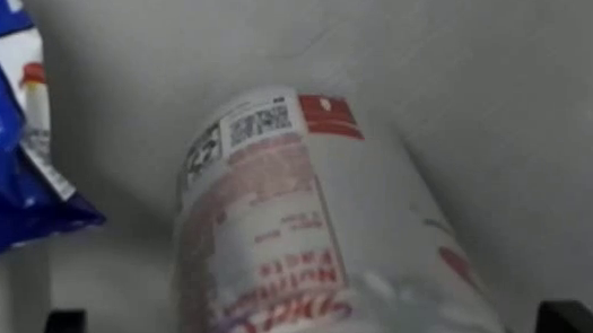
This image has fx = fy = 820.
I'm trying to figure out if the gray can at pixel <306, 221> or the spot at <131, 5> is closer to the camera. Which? The gray can at pixel <306, 221>
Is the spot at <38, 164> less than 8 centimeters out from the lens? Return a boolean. False
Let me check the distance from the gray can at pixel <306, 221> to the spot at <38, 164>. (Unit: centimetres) 5.7 centimeters
